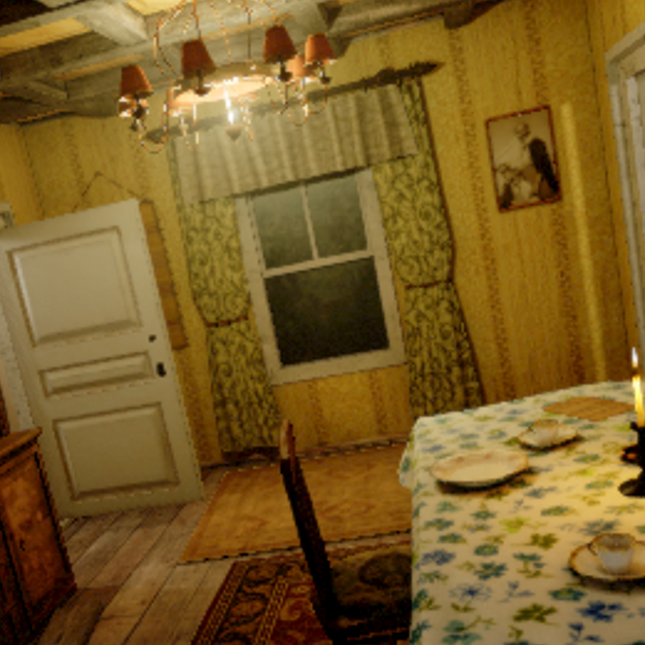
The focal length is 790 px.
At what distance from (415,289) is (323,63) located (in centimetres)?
233

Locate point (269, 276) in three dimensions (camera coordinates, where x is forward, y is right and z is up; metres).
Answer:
(6.07, -0.42, 0.33)

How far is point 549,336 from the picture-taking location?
19.2 ft

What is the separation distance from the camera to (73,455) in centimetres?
547

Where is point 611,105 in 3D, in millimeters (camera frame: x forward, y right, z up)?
(5035, 1710, 1275)

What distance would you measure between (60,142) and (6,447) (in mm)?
2973

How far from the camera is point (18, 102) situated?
514cm

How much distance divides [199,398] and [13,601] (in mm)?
2678

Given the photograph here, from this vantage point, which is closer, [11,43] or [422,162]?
[11,43]

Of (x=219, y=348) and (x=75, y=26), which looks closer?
(x=75, y=26)

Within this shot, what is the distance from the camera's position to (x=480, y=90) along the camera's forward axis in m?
5.67

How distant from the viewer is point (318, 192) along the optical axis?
5978mm

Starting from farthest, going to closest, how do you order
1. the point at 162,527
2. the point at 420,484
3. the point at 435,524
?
the point at 162,527 > the point at 420,484 > the point at 435,524

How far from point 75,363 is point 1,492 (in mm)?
1684

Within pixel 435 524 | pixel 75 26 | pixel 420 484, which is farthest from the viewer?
pixel 75 26

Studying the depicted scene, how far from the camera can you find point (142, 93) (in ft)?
11.7

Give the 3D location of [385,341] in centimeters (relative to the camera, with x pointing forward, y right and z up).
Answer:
(607, 46, -16)

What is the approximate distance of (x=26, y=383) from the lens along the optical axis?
543 cm

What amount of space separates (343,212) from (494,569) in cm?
437

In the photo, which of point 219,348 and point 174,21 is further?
point 219,348

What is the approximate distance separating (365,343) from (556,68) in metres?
2.28

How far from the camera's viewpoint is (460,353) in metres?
5.81

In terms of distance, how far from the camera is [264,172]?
5.75 meters
